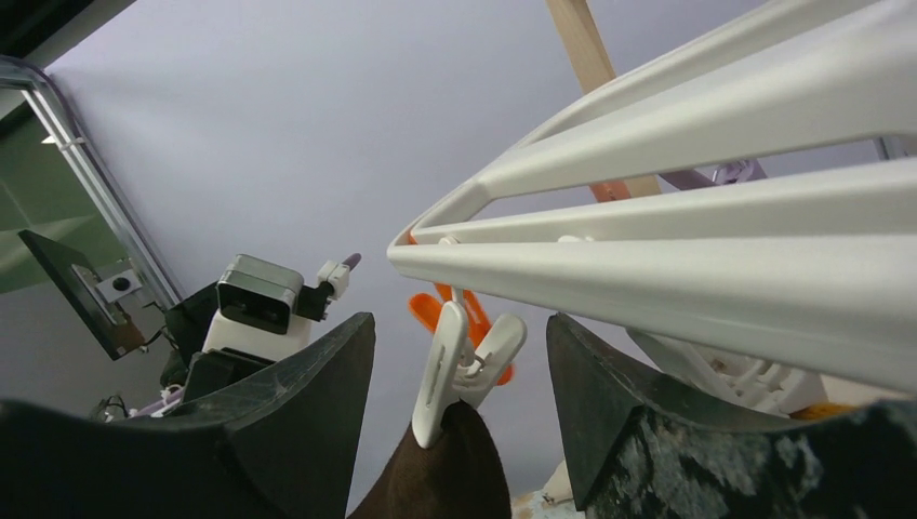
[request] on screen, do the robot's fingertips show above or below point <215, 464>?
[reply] The robot's fingertips appear above point <215, 464> in the photo.
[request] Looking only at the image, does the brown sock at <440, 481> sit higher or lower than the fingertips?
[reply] The brown sock at <440, 481> is lower in the image.
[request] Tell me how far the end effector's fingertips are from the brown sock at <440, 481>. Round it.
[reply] I estimate 0.06m.
